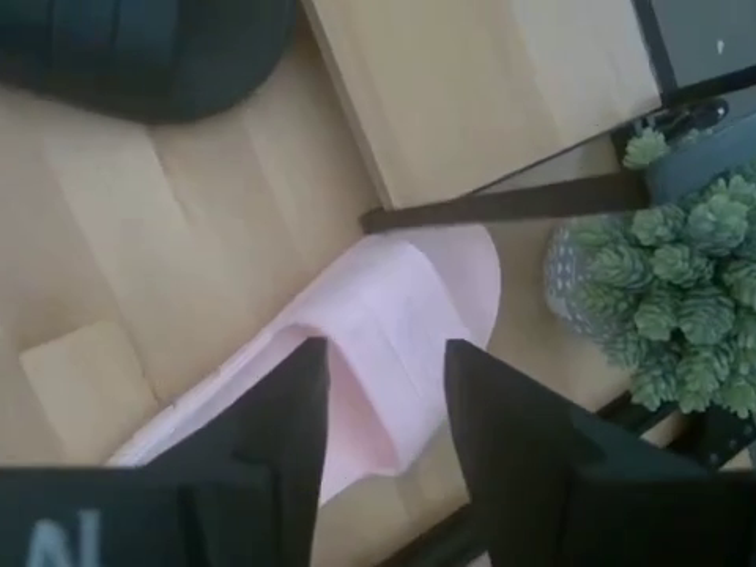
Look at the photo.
| the pale pink slide @ <385, 355> distance from fingertips | 12.0 cm |
| the small green plant @ <701, 276> fingertip range | 18.6 cm |
